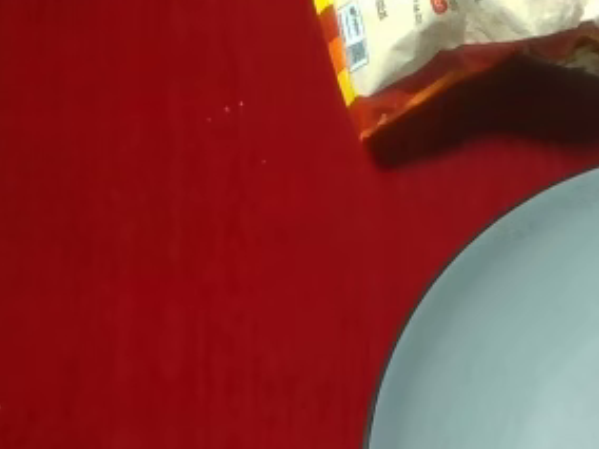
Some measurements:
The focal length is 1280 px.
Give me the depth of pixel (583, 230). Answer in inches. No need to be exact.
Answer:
16 inches
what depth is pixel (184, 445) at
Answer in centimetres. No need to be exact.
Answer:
39 centimetres
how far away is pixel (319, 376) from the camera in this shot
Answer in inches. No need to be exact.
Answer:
16 inches
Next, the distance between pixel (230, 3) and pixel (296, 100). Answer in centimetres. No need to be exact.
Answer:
5 centimetres
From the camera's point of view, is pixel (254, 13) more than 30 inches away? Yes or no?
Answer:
no
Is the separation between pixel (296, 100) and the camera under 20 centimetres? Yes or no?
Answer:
no
